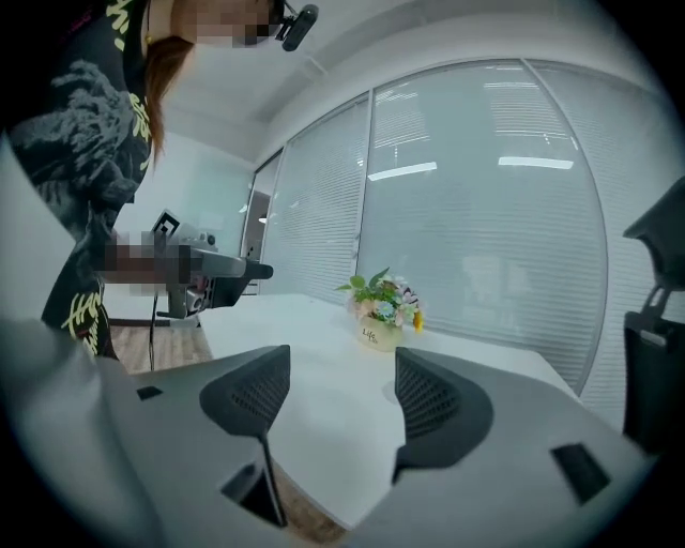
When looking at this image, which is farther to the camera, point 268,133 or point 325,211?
point 268,133

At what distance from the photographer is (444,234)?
55.4 centimetres

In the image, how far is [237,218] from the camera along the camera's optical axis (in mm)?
1919

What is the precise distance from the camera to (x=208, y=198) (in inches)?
63.13

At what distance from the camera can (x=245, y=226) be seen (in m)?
2.013

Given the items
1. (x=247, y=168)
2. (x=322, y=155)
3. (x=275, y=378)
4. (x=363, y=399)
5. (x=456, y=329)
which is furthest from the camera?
(x=247, y=168)

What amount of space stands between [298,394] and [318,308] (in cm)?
52.4

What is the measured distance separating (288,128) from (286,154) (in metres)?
0.464

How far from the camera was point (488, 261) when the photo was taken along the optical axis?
0.449 m

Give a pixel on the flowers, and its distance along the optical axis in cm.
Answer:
(380, 304), 34.6 cm

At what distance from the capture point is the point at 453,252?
53.1 cm

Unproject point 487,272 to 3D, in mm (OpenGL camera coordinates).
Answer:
(501, -5, -450)

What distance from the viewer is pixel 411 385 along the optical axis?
72 mm

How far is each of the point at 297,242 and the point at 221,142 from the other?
2315 mm

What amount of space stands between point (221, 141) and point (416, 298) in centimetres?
309.8

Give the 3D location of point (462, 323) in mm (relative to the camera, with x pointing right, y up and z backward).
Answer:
(430, -190, -486)

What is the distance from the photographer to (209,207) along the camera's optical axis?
162.7 cm

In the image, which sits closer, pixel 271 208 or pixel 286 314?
pixel 286 314
